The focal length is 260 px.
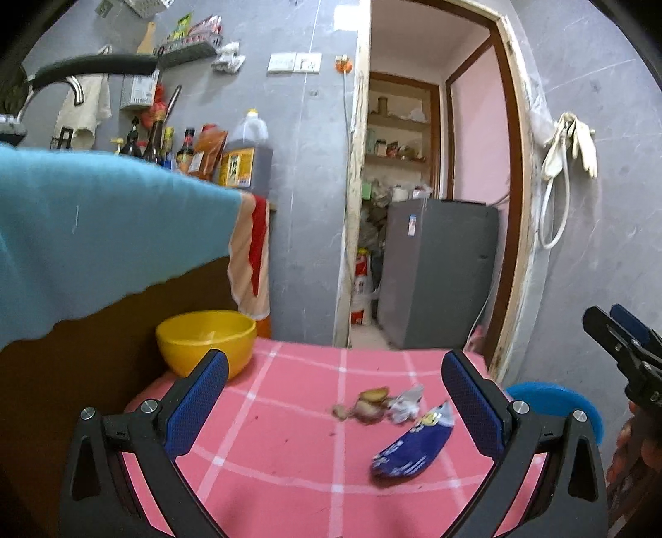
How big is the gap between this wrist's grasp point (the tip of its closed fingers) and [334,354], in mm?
281

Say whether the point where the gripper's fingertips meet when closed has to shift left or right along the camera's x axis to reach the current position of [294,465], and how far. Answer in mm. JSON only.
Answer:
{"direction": "left", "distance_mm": 34}

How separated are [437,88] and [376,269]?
174.8 centimetres

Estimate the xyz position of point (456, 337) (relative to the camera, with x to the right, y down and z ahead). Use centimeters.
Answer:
(67.9, 31.8, 125.6)

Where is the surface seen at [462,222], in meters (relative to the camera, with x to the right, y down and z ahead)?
(0.642, -0.280, 1.116)

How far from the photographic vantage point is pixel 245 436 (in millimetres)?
204

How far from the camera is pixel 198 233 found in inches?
11.47

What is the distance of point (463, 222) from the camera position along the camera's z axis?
1.116 metres

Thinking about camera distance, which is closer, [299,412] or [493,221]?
[299,412]

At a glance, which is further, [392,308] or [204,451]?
[392,308]

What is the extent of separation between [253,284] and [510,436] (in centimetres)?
55.7

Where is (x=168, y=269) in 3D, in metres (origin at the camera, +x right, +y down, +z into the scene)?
(-0.187, -0.011, 0.246)

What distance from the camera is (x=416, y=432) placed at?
0.221m

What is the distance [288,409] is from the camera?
0.259 meters

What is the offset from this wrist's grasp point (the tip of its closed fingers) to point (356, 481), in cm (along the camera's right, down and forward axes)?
(2.1, 14.0, 3.6)

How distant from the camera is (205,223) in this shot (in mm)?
300

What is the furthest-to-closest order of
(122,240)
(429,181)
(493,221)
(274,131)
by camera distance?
(429,181) → (493,221) → (274,131) → (122,240)

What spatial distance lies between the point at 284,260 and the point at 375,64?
6.757 ft

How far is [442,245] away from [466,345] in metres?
0.564

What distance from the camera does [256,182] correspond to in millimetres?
545

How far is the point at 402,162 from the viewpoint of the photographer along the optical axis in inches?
75.60

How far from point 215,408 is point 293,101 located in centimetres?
80.0

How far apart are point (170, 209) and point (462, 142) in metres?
1.961

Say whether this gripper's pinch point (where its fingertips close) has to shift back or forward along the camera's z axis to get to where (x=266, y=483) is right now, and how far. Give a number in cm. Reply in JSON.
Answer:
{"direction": "forward", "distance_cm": 2.4}

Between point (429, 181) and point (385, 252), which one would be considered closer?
point (385, 252)

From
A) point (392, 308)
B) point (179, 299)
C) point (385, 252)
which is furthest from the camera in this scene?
point (385, 252)

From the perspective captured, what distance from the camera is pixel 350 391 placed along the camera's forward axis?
1.017 ft
